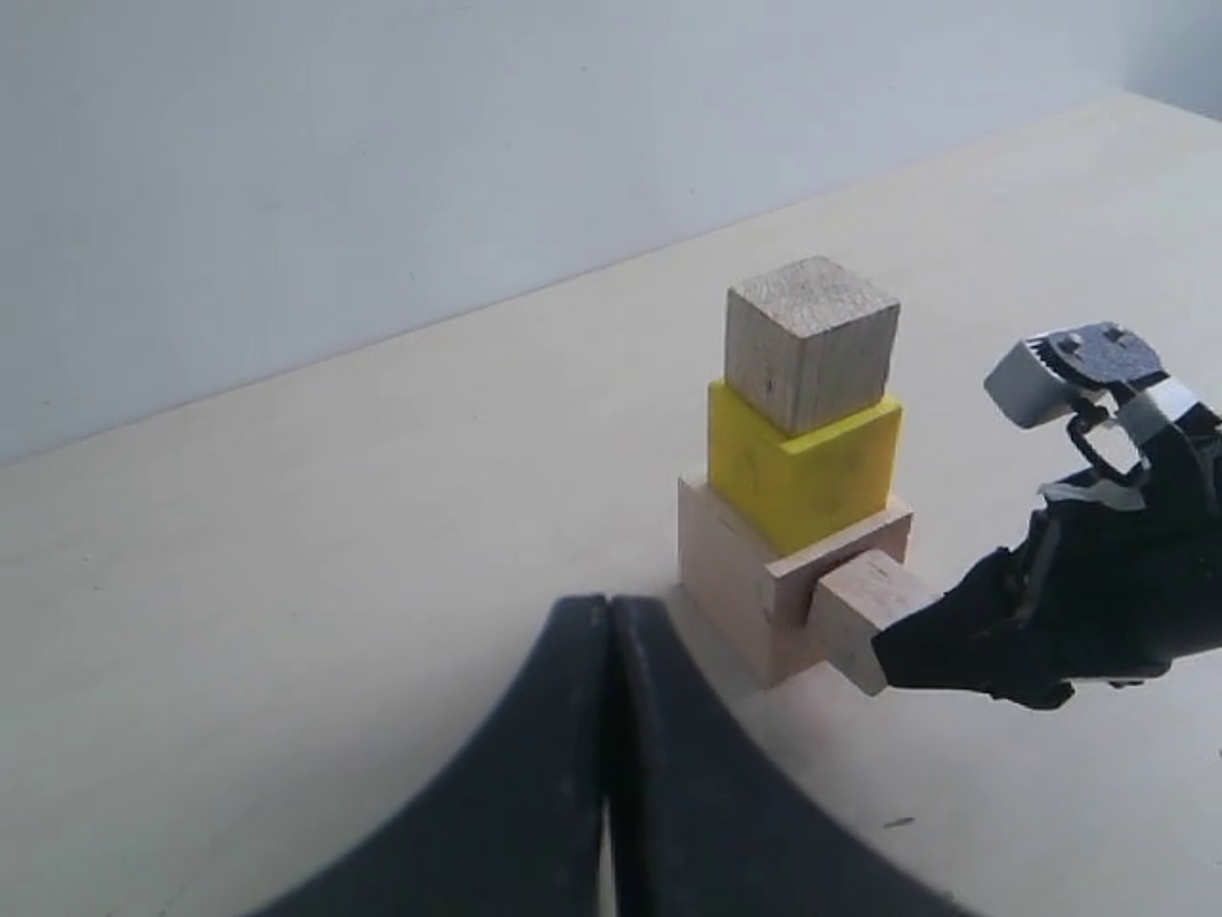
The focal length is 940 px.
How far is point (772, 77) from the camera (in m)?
0.697
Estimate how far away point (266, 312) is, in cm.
59.5
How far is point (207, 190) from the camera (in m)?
0.535
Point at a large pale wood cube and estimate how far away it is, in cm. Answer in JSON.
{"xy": [726, 575], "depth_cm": 41.6}
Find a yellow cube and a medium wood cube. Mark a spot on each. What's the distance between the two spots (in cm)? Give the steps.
Yellow cube: at (793, 469), depth: about 35.4 cm
Medium wood cube: at (812, 342), depth: about 33.1 cm
Difference across the image: about 4.6 cm
Depth difference = 35.4 - 33.1 = 2.3 cm
Distance = sqrt(difference across the image^2 + depth difference^2) = sqrt(4.6^2 + 2.3^2) = 5.1 cm
